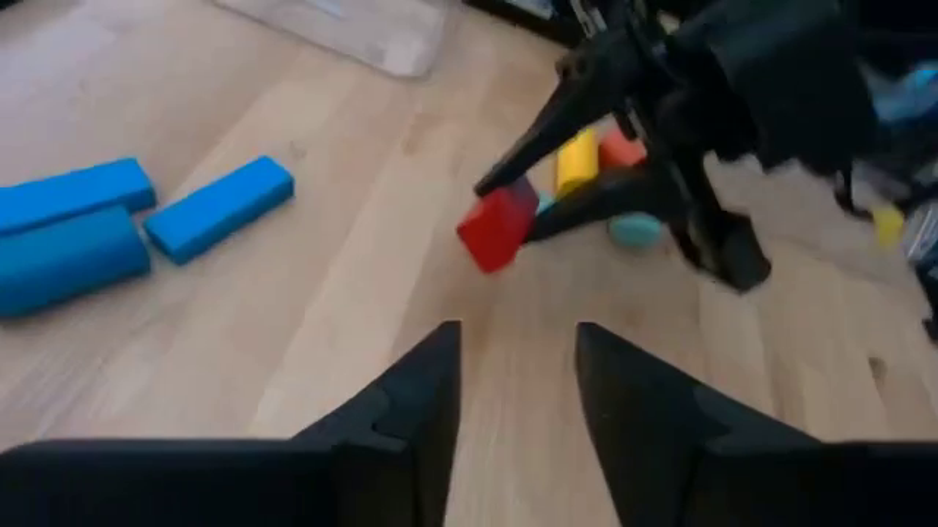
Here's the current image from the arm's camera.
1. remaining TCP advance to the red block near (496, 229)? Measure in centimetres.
10.2
